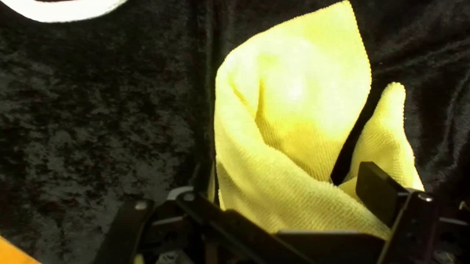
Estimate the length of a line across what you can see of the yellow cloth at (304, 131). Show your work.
Actual span ~ 13.0 cm
Edge pixels: (215, 148), (403, 113)
Span in the image = sqrt((403 - 215)**2 + (148 - 113)**2) = 191 px
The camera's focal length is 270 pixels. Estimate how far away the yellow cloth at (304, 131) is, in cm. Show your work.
Depth = focal length * actual span / span in the image = 270 * 13.0 / 191 = 18.4 cm
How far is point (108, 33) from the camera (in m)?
0.209
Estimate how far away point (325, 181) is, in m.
0.198
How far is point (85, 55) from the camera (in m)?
0.215
